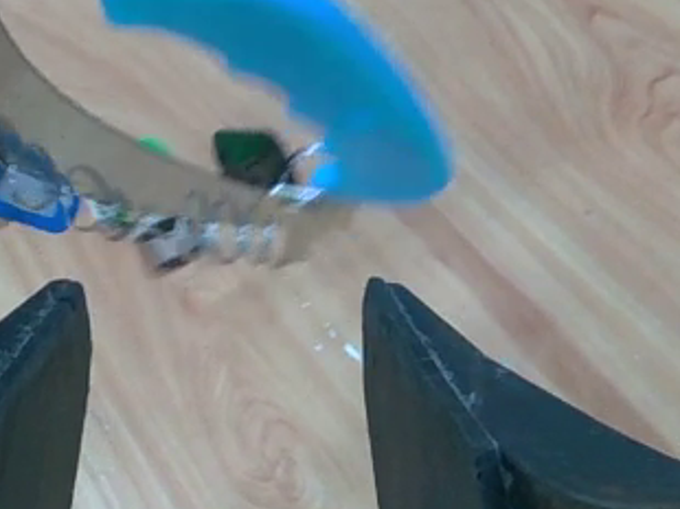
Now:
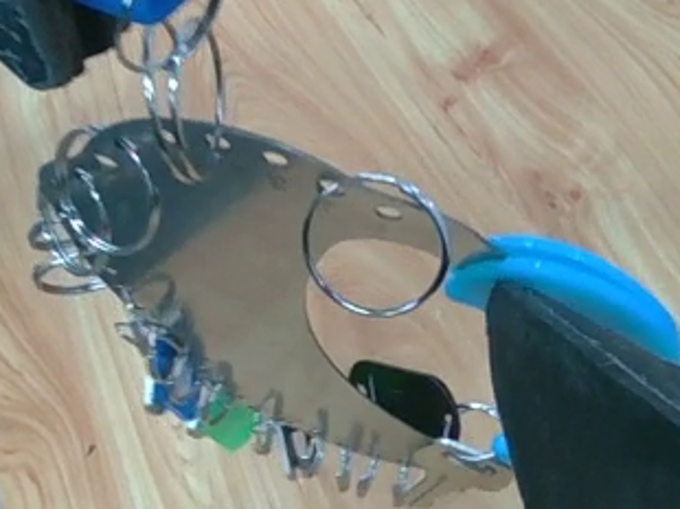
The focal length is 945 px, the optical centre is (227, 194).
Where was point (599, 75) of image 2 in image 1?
out of view
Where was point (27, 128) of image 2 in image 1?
out of view
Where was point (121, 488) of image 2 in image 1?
out of view
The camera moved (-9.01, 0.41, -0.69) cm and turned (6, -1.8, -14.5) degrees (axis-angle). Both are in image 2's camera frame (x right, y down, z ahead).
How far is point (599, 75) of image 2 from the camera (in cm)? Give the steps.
Match in image 1: out of view, so can't triangulate
Depth ≈ 45.4 cm
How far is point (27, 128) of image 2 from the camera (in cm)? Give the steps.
Match in image 1: out of view, so can't triangulate
Depth ≈ 51.1 cm
